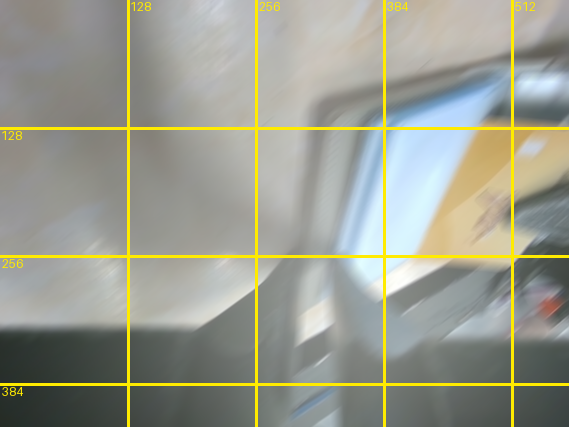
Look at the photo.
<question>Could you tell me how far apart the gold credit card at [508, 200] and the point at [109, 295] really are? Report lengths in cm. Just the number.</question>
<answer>16.1</answer>
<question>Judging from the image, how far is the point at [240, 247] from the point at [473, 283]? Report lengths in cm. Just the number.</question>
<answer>27.3</answer>
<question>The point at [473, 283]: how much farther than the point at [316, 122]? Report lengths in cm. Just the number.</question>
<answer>21.8</answer>
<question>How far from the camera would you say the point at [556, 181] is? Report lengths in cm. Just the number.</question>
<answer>15.6</answer>
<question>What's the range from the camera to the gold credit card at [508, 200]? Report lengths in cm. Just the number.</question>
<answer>16.5</answer>
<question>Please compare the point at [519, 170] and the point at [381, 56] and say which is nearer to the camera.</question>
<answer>point at [381, 56]</answer>
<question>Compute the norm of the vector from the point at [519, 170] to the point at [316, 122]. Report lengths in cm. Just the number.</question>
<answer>9.9</answer>
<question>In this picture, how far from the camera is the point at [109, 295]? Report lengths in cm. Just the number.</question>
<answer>11.2</answer>
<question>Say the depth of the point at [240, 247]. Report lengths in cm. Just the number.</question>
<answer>12.9</answer>
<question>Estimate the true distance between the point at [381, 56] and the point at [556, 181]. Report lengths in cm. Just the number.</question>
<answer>10.6</answer>
